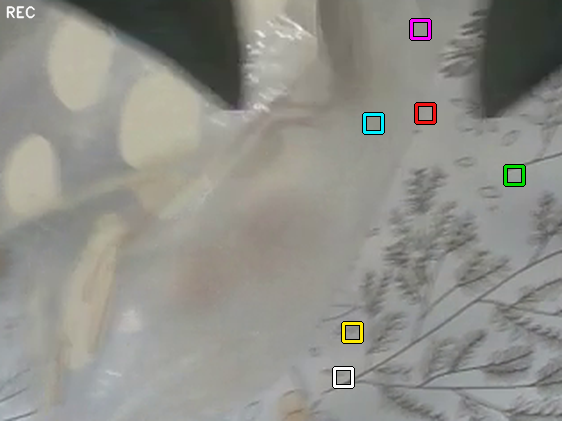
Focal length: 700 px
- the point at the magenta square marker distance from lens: 27.2 centimeters
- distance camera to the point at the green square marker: 23.3 centimeters
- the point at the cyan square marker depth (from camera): 27.2 centimeters
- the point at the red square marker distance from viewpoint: 26.0 centimeters
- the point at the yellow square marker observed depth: 25.1 centimeters
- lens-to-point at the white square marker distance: 24.9 centimeters
